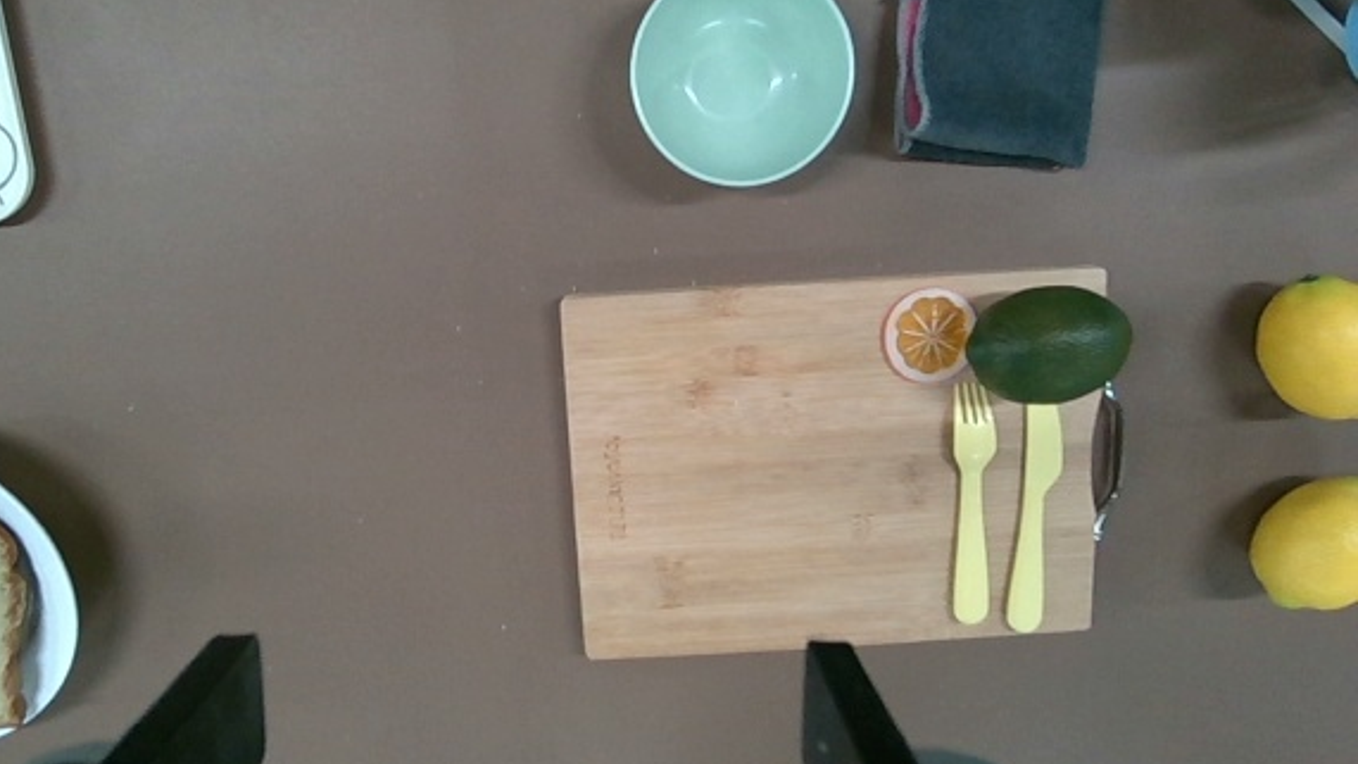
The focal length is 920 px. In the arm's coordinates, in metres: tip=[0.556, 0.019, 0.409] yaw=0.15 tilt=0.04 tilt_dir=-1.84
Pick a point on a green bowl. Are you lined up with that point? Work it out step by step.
Green bowl: at (743, 67)
Where the gripper would land: (590, 323)
Offset right in the picture ≈ 0.089 m
Offset up in the picture ≈ 0.149 m
Picture right, in the arm's axes = (cos(yaw), sin(yaw)) = (cos(0.15), sin(0.15)) = (0.989, 0.149)
Picture up, in the arm's axes = (-sin(yaw), cos(yaw)) = (-0.149, 0.989)
Move = offset right × picture right + offset up × picture up = 0.089 × (0.989, 0.149) + 0.149 × (-0.149, 0.989) = (0.066, 0.161) m
Target = tip + move = (0.556, 0.019) + (0.066, 0.161) = (0.622, 0.180) m
Distance to move = √(0.066² + 0.161²) = 0.174 m
Lined up (within 0.02 m)? 0.174 ≥ 0.02, so no
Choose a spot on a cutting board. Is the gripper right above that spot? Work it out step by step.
Cutting board: at (764, 479)
Where the gripper would land: (590, 323)
Offset right in the picture ≈ 0.107 m
Offset up in the picture ≈ -0.099 m
Picture right, in the arm's axes = (cos(yaw), sin(yaw)) = (cos(0.15), sin(0.15)) = (0.989, 0.149)
Picture up, in the arm's axes = (-sin(yaw), cos(yaw)) = (-0.149, 0.989)
Move = offset right × picture right + offset up × picture up = 0.107 × (0.989, 0.149) + (-0.099) × (-0.149, 0.989) = (0.121, -0.082) m
Target = tip + move = (0.556, 0.019) + (0.121, -0.082) = (0.677, -0.063) m
Distance to move = √(0.121² + (-0.082)²) = 0.146 m
Lined up (within 0.02 m)? 0.146 ≥ 0.02, so no
